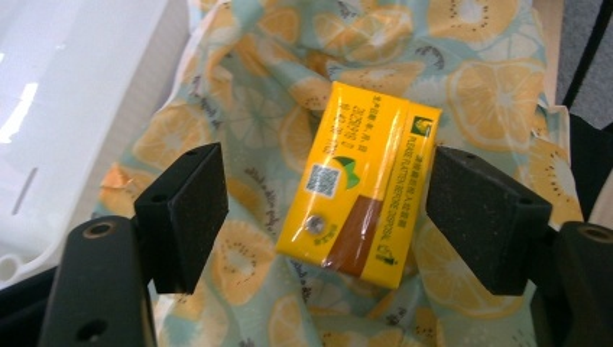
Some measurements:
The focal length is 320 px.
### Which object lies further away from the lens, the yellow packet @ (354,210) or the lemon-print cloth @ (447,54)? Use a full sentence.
Comparing how far the yellow packet @ (354,210) and the lemon-print cloth @ (447,54) are from the camera, the farther is the lemon-print cloth.

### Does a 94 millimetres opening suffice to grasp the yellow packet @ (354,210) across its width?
Yes.

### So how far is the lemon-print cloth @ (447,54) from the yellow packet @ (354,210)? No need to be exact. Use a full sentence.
From the lemon-print cloth @ (447,54) to the yellow packet @ (354,210) it is 4 inches.

